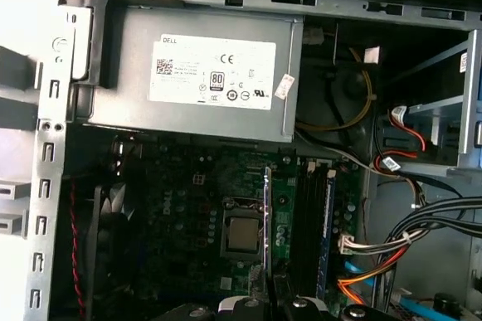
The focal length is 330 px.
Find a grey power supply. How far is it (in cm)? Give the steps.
Pixel: (204, 74)
Opposite edges: (110, 63), (296, 79)
Size in pixels = sqrt((296 - 110)**2 + (79 - 63)**2) = 187 px
Real size ~ 11.8 cm
Distance from the camera = focal length * real size / size in pixels = 330 * 11.8 / 187 = 20.8 cm
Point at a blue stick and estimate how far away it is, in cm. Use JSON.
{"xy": [324, 235], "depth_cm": 32.8}
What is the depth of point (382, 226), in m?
0.366
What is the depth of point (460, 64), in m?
0.222
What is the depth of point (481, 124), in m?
0.203
